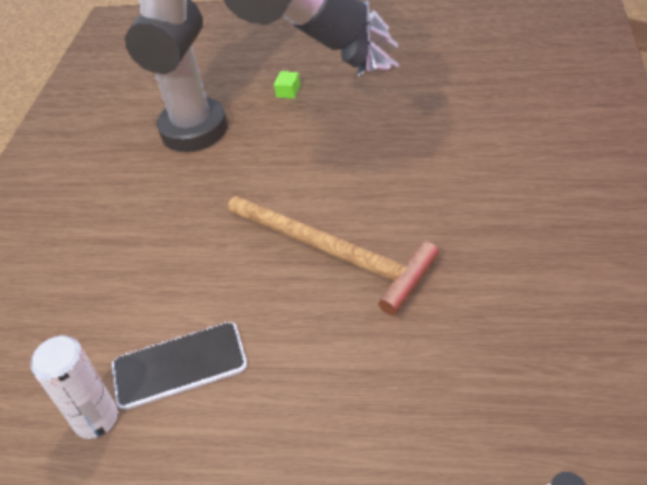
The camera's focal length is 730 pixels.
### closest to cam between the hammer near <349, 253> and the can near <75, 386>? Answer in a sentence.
The closer one is the can.

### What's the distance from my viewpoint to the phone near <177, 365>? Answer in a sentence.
It's roughly 35.0 inches from the lens.

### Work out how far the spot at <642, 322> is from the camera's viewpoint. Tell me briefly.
34.1 inches, roughly.

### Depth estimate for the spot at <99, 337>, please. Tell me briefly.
Depth: 37.1 inches.

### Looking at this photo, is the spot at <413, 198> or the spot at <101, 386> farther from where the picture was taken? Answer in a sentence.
The spot at <413, 198> is farther.

